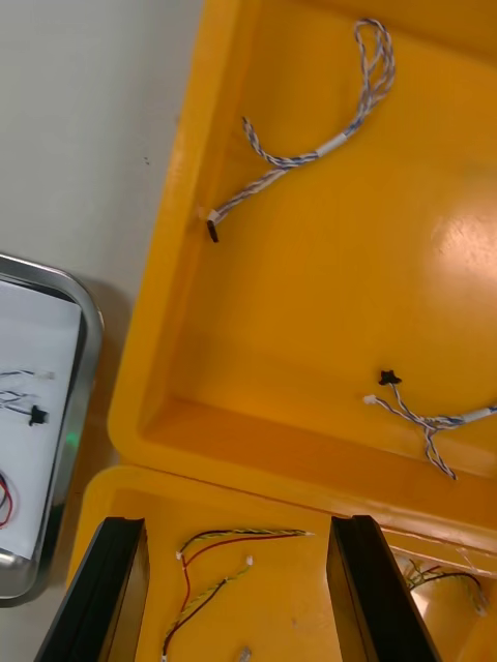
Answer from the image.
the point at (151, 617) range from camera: 332 millimetres
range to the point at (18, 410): 296 millimetres
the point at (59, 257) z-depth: 278 millimetres
